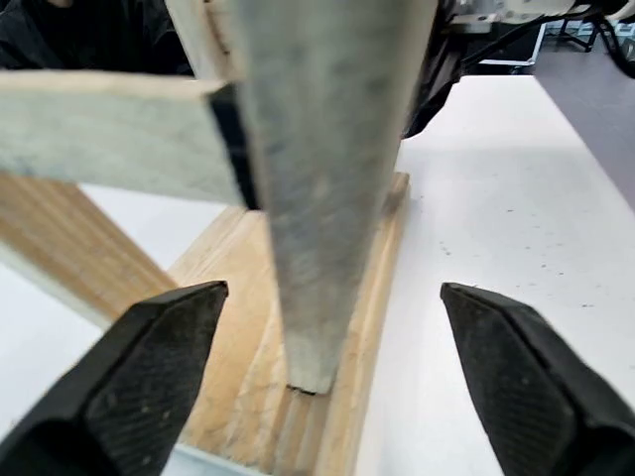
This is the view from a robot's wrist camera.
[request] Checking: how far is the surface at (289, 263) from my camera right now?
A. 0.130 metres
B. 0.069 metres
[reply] B
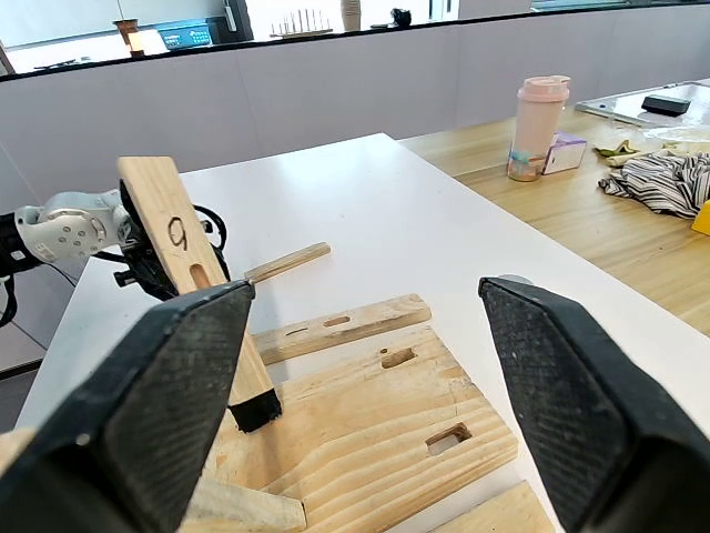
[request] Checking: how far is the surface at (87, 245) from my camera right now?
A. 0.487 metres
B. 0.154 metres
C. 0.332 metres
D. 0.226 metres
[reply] C
